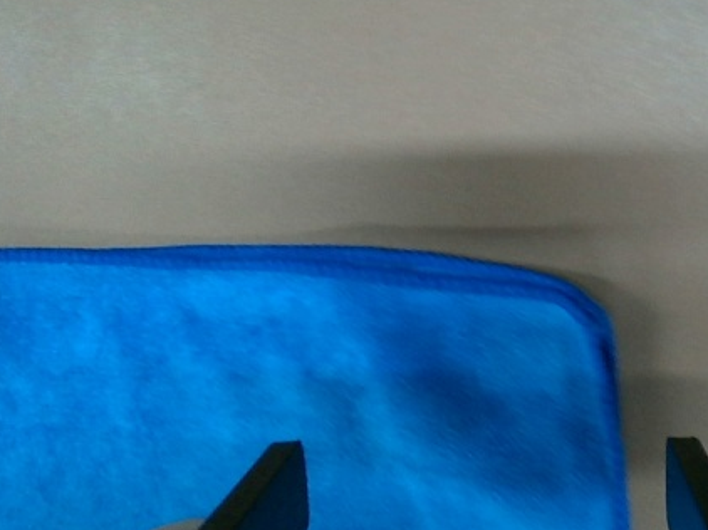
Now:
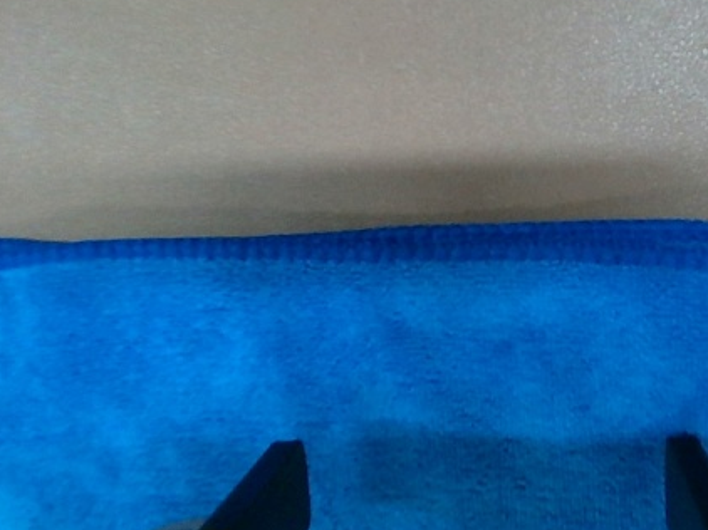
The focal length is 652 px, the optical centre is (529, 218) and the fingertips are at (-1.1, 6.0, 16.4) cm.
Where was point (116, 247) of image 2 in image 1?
[9, 253]
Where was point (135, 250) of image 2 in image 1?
[21, 256]
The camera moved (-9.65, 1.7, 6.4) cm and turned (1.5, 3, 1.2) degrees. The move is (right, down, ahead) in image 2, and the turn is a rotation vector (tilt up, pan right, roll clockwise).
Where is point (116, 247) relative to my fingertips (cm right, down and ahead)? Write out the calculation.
In image 1: (9, 253)
Lens distortion: small
Without the rotation = (9, 253) rotated by (-1.5, -3, -1.2) degrees = (-49, 284)
Parallax in x = -49 - 116 = -165 px
Pixels from centre = -49 - 529 = -578 px
Depth = (focal length * move right - pixels from centre * move ahead) / parallax = (652 * (-9.65) - (-578) * 6.4) / (-165) = (-6291.8 - (-3699.2)) / (-165) = -2592.6 / (-165) = 15.7 cm
Right of the camera: about -10.1 cm
Down from the camera: about 0.7 cm
Offset = (right, down, depth) - fingertips = (-10.1, 0.7, 15.7) - (-1.1, 6.0, 16.4) = (-9.0, -5.3, -0.7) cm
Between the fingers? no
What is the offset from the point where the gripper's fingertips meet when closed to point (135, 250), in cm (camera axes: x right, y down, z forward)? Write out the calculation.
In image 1: (21, 256)
Lens distortion: small
Without the rotation = (21, 256) rotated by (-1.5, -3, -1.2) degrees = (-36, 287)
Parallax in x = -36 - 135 = -171 px
Pixels from centre = -36 - 529 = -565 px
Depth = (focal length * move right - pixels from centre * move ahead) / parallax = (652 * (-9.65) - (-565) * 6.4) / (-171) = (-6291.8 - (-3616)) / (-171) = -2675.8 / (-171) = 15.6 cm
Right of the camera = (x - centre x) * depth / focal length = (135 - 529) * 15.6 / 652 = -9.4 cm
Down from the camera = (y - centre y) * depth / focal length = (250 - 218) * 15.6 / 652 = 0.8 cm
Offset = (right, down, depth) - fingertips = (-9.4, 0.8, 15.6) - (-1.1, 6.0, 16.4) = (-8.3, -5.2, -0.8) cm
Between the fingers? no
